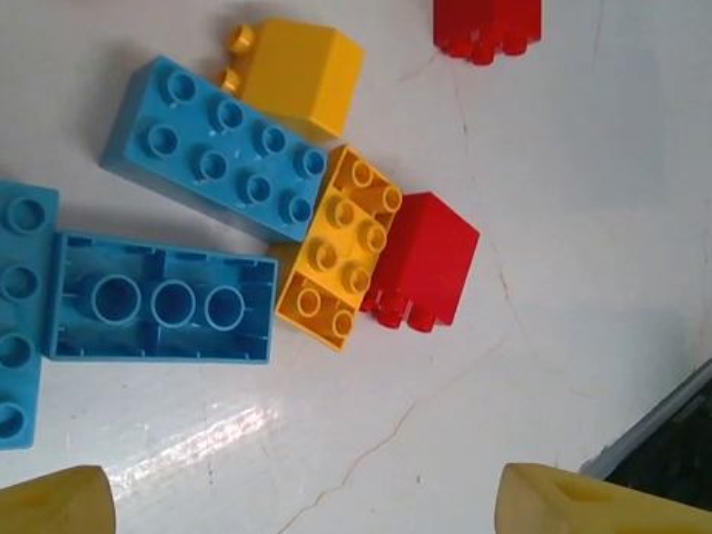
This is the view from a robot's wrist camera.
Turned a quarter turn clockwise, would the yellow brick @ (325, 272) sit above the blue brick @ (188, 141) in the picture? No
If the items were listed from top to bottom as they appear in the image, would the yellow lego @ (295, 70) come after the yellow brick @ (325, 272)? No
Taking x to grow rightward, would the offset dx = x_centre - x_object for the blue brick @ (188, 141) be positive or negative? Positive
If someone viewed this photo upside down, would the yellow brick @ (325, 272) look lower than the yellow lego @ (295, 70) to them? No
